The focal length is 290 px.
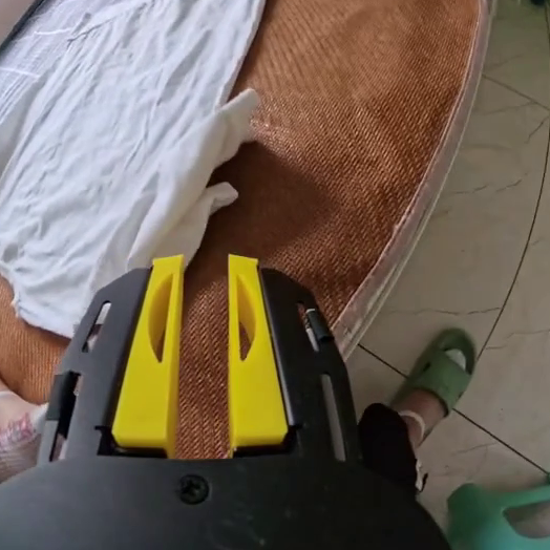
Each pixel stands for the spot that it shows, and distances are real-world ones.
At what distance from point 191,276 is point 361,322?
0.182 meters

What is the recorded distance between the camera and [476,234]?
0.838 meters

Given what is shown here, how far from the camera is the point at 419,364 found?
81.6 centimetres

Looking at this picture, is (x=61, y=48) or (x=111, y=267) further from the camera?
(x=61, y=48)

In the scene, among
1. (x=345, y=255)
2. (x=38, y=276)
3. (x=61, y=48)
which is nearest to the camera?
(x=345, y=255)

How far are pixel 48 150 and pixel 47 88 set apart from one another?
0.360 meters

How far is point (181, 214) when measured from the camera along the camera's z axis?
0.934 ft

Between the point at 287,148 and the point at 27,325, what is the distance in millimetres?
488

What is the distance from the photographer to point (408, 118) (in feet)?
0.961

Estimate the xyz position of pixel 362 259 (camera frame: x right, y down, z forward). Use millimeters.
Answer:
(83, -14, 276)

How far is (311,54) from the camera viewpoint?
13.71 inches

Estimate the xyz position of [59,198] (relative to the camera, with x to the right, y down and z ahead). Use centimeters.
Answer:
(-37.5, -13.6, 41.7)

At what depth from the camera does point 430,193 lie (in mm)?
286

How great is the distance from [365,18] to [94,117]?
0.511 m

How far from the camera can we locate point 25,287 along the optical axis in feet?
1.266

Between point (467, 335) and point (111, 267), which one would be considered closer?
point (111, 267)

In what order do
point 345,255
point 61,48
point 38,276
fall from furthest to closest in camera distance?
point 61,48, point 38,276, point 345,255

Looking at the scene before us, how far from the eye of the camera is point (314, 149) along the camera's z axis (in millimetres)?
308

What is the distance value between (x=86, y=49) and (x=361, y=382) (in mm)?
1278

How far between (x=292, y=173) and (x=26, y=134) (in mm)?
771

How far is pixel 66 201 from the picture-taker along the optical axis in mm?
409

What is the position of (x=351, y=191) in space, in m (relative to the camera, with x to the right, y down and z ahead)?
(0.078, -0.082, 0.290)
